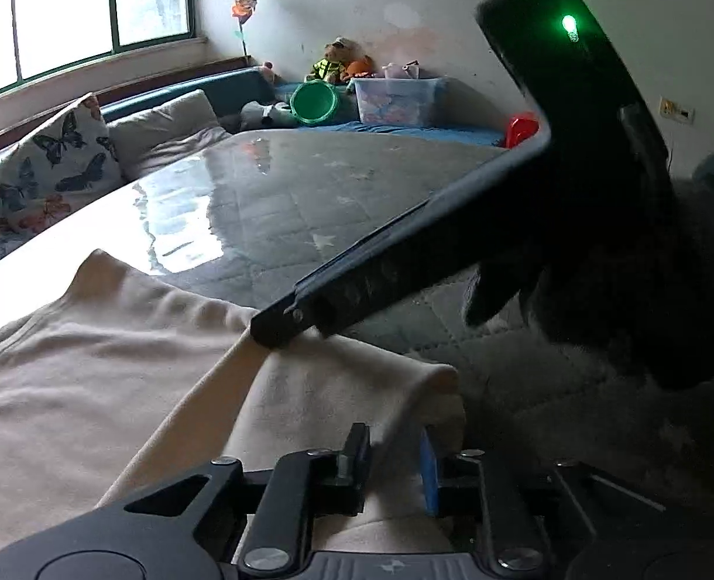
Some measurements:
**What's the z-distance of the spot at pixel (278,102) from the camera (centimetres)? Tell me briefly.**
Estimated at 225.9 centimeters.

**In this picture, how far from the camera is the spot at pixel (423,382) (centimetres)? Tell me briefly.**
About 16.1 centimeters from the camera.

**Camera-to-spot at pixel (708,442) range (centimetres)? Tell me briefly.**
Its depth is about 14.1 centimeters.

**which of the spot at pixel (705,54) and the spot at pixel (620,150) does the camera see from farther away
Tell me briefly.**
The spot at pixel (705,54) is deeper.

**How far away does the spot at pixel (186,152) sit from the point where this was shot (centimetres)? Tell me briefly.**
Approximately 169.8 centimeters.

